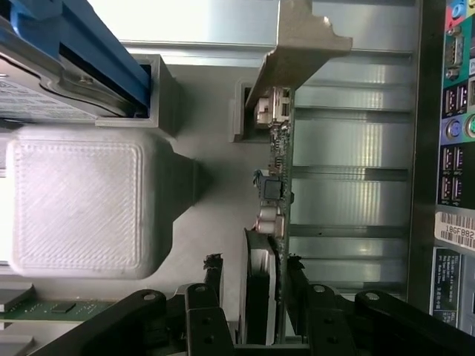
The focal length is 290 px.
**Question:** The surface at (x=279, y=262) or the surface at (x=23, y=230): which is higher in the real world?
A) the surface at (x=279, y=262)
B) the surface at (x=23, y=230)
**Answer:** B

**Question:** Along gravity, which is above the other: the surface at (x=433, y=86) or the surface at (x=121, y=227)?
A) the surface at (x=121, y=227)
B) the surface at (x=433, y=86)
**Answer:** A

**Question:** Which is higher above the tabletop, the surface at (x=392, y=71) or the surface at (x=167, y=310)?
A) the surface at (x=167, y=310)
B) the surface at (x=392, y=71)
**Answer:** A

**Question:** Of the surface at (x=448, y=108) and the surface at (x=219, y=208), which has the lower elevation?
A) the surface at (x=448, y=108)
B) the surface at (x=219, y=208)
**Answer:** B

